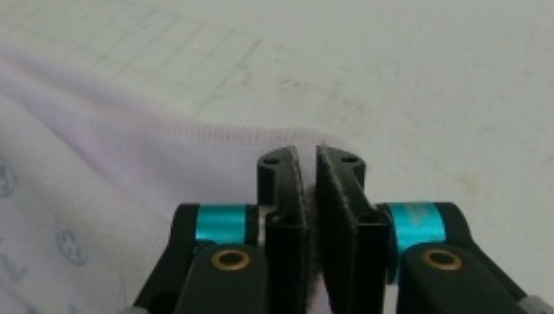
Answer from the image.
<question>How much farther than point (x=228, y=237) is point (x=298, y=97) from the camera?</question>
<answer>0.144 m</answer>
